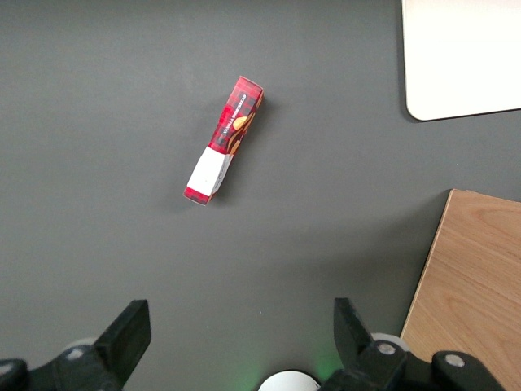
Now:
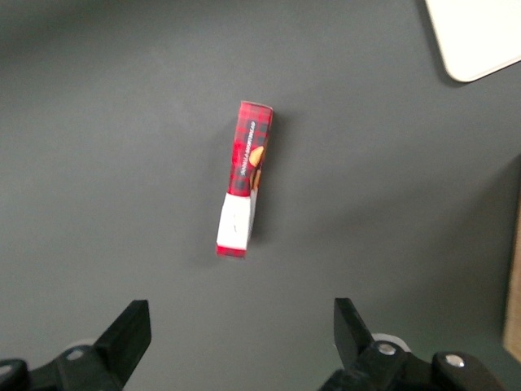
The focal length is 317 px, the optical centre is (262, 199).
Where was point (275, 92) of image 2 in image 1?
[270, 82]
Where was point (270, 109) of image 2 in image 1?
[261, 89]
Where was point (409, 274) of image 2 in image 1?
[337, 264]
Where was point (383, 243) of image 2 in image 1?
[323, 232]
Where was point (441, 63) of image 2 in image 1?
[404, 99]
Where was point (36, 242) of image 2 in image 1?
[24, 148]
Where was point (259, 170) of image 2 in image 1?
[239, 140]
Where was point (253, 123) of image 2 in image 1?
[244, 96]
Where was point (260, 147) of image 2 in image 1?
[245, 117]
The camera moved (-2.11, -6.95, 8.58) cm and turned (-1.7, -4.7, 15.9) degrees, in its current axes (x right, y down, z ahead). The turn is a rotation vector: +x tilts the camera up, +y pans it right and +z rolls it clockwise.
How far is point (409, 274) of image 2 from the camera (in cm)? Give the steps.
In image 1: (337, 264)
Lens distortion: small
With the camera's turn undone = (337, 264) rotated by (1.7, 4.7, -15.9) degrees = (378, 229)
Parallax in y = 229 − 274 = -45 px
Pixels from centre = 229 − 199 = 30 px
Depth = (focal length × move down − pixels from centre × move ahead) ÷ parallax = (317 × (-6.95) − 30 × 8.58) ÷ (-45) = (-2203.15 − 257.4) ÷ (-45) = -2460.55 ÷ (-45) = 54.7 cm
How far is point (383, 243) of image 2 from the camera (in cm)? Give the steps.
In image 1: (323, 232)
Lens distortion: small
With the camera's turn undone = (323, 232) rotated by (1.7, 4.7, -15.9) degrees = (356, 201)
Parallax in y = 201 − 243 = -42 px
Pixels from centre = 201 − 199 = 2 px
Depth = (focal length × move down − pixels from centre × move ahead) ÷ parallax = (317 × (-6.95) − 2 × 8.58) ÷ (-42) = (-2203.15 − 17.16) ÷ (-42) = -2220.31 ÷ (-42) = 52.9 cm
